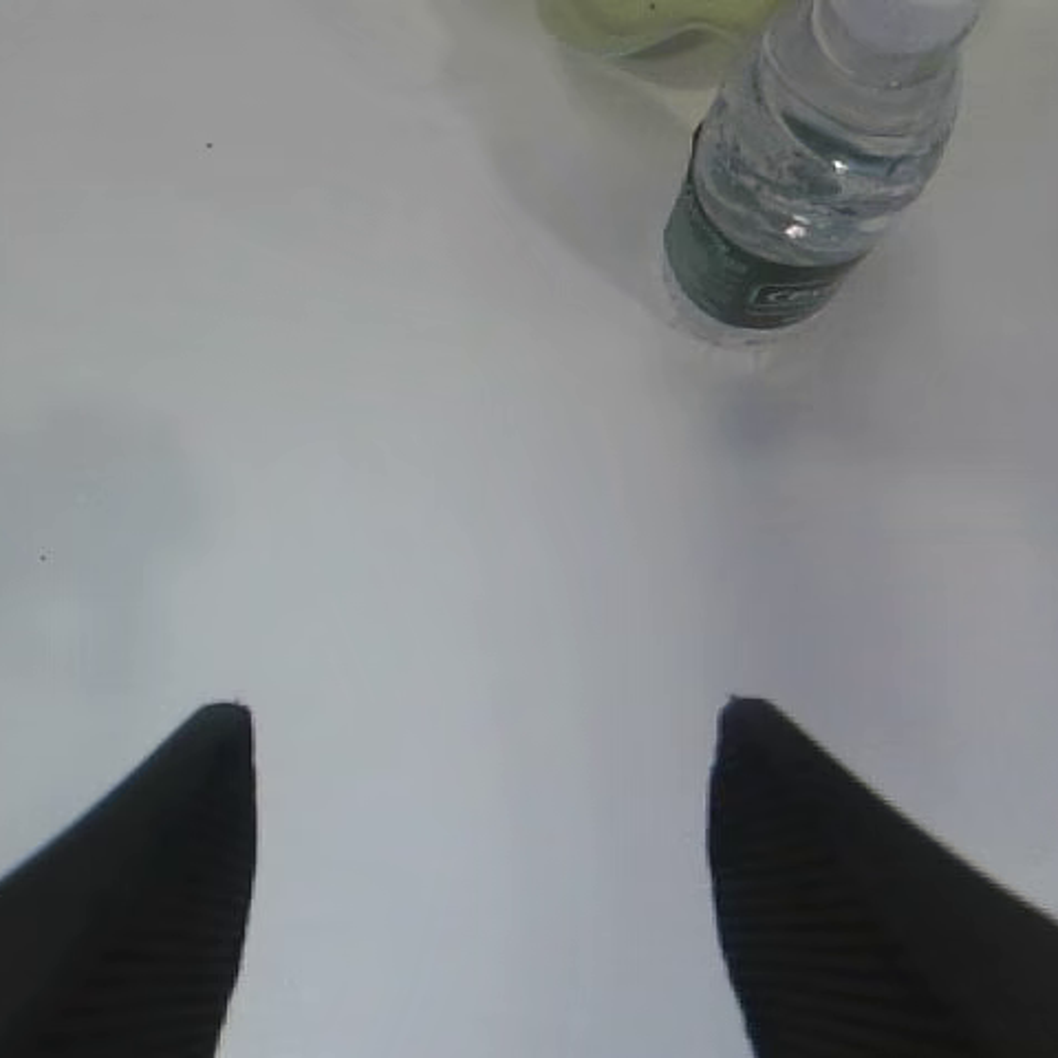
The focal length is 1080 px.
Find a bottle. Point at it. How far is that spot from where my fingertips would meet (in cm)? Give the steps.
Where the fingertips would meet: pixel (482, 778), depth ≈ 12.0 cm
Bottle: pixel (812, 177), depth ≈ 27.5 cm
Ahead = object depth - fingertip depth = 27.5 - 12.0 = 15.5 cm
Right of the fingertips ≈ 8.6 cm
Down from the fingertips ≈ -11.1 cm
Distance = sqrt(ahead^2 + right^2 + down^2) = sqrt(15.5^2 + 8.6^2 + (-11.1)^2) = 20.9 cm
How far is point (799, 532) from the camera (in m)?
0.37
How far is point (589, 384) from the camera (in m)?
0.38
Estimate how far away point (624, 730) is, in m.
0.36
